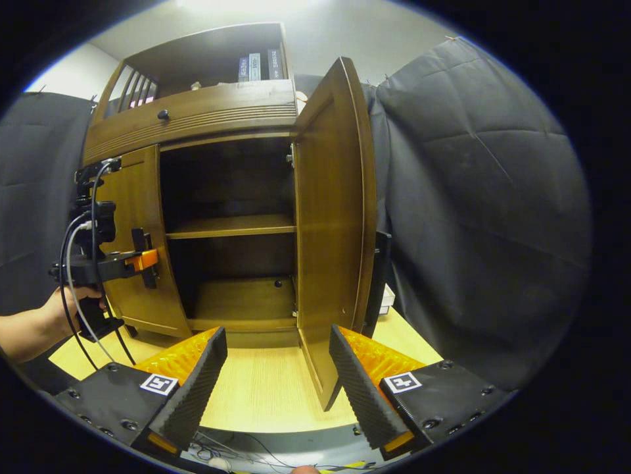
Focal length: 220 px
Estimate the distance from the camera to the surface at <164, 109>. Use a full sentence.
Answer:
Seen from the camera, the surface at <164, 109> lies at a depth of 0.289m.
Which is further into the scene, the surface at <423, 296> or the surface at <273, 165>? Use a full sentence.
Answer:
Comparing the surface at <273, 165> and the surface at <423, 296>, the more distant object is the surface at <423, 296>.
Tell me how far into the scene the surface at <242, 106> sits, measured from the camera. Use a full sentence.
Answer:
Seen from the camera, the surface at <242, 106> lies at a depth of 0.335m.
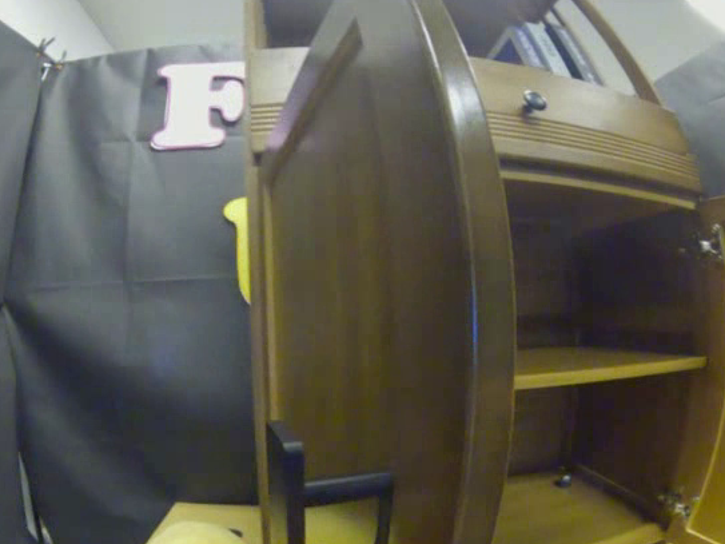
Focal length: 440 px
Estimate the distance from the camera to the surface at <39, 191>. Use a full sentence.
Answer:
Seen from the camera, the surface at <39, 191> lies at a depth of 0.804m.
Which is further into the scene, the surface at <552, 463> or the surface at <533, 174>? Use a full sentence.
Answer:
Comparing the surface at <533, 174> and the surface at <552, 463>, the more distant object is the surface at <552, 463>.
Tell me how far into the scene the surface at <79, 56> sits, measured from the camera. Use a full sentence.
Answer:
Seen from the camera, the surface at <79, 56> lies at a depth of 1.056m.
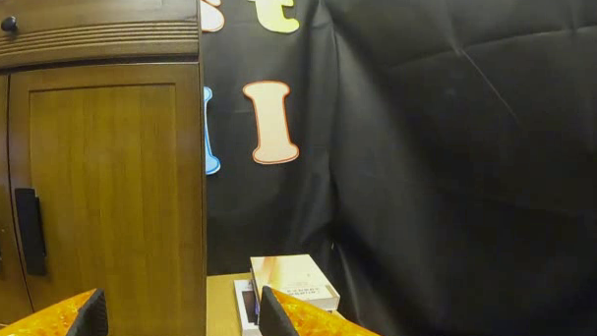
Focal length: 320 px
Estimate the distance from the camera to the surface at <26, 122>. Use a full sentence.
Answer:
Seen from the camera, the surface at <26, 122> lies at a depth of 0.294m.
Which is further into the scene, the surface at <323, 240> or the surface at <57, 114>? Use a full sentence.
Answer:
Comparing the surface at <57, 114> and the surface at <323, 240>, the more distant object is the surface at <323, 240>.
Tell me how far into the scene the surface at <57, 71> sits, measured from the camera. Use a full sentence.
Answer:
Seen from the camera, the surface at <57, 71> lies at a depth of 0.304m.
